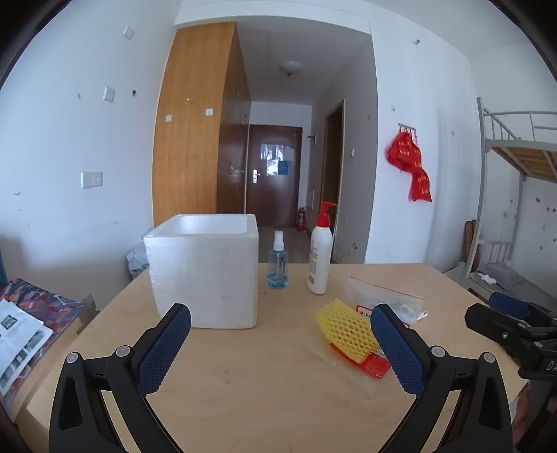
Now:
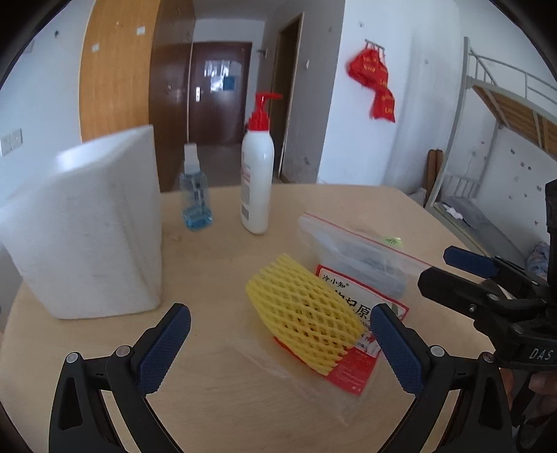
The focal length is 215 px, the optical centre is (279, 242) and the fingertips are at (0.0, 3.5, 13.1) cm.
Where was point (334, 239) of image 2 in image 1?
[366, 290]
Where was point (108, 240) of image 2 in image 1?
[244, 277]
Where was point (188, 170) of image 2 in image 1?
[276, 248]
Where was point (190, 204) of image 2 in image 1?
[273, 272]
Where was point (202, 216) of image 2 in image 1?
[281, 280]
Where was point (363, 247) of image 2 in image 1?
[388, 295]
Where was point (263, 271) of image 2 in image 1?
[326, 306]
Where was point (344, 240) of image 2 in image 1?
[371, 290]
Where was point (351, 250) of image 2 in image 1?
[379, 296]
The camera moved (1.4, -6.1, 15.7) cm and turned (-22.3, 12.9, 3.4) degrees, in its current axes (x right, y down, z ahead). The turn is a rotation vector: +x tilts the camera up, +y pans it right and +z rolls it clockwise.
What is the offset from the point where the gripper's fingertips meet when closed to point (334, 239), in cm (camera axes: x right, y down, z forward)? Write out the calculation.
Same point in image 1: (366, 290)
Lens distortion: too large to triangulate
Estimated depth: about 19.5 cm
Right of the camera = (x - centre x) * depth / focal length = (334 - 279) * 19.5 / 215 = 5.0 cm
Down from the camera = (y - centre y) * depth / focal length = (239 - 242) * 19.5 / 215 = -0.3 cm
Offset = (right, down, depth) - fingertips = (5.0, -0.3, 19.5) - (0.0, 3.5, 13.1) = (5.0, -3.8, 6.4) cm
Between the fingers? no
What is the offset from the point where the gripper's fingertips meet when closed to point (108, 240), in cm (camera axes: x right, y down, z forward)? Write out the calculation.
Same point in image 1: (244, 277)
Lens distortion: too large to triangulate
Estimated depth: about 12.6 cm
Right of the camera: about -13.1 cm
Down from the camera: about -0.2 cm
Offset = (right, down, depth) - fingertips = (-13.1, -0.2, 12.6) - (0.0, 3.5, 13.1) = (-13.1, -3.7, -0.5) cm
Between the fingers? no
